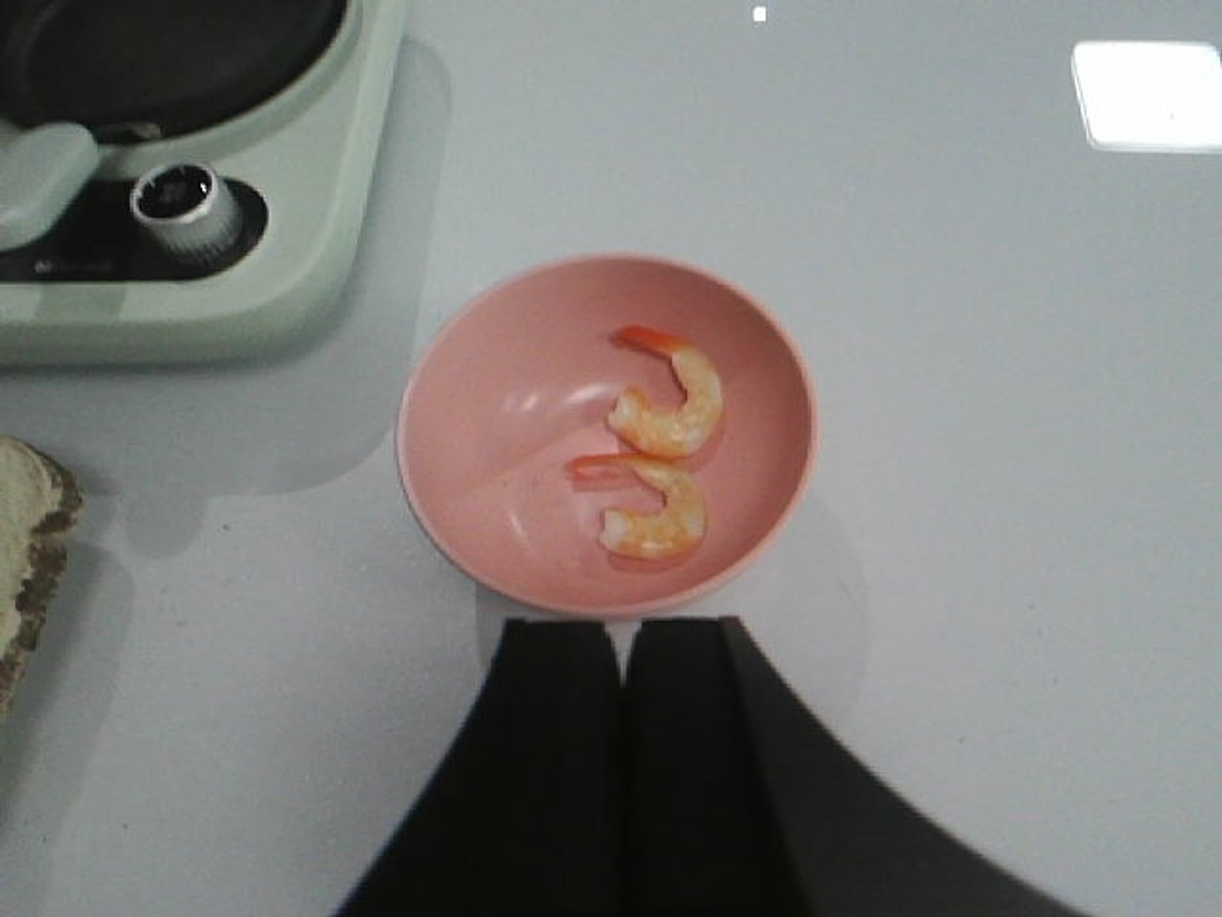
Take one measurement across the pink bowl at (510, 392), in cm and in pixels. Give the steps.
Physical size ≈ 13.1 cm
Opposite edges: (398, 437), (814, 437)
Size in pixels = 814 - 398 = 416 px
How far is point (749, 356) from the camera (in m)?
0.328
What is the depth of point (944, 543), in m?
0.335
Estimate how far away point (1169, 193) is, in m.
0.408
